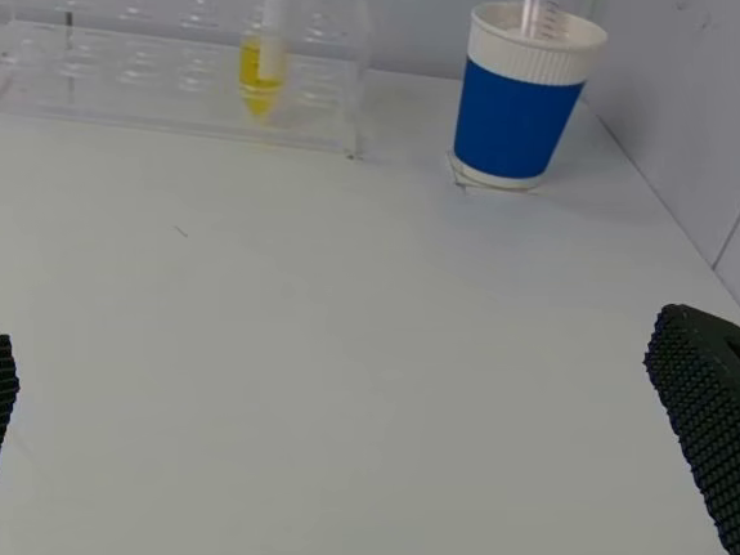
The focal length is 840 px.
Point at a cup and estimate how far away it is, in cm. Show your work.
Pixel: (525, 71)
Edge pixels: (505, 187), (537, 37)
Size in the image = sqrt((537 - 505)**2 + (187 - 37)**2) = 153 px
Actual size ~ 8.8 cm
Depth = focal length * actual size / size in the image = 840 * 8.8 / 153 = 48.3 cm
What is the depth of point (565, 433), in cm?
33.8
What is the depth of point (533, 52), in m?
0.452
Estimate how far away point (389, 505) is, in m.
0.296
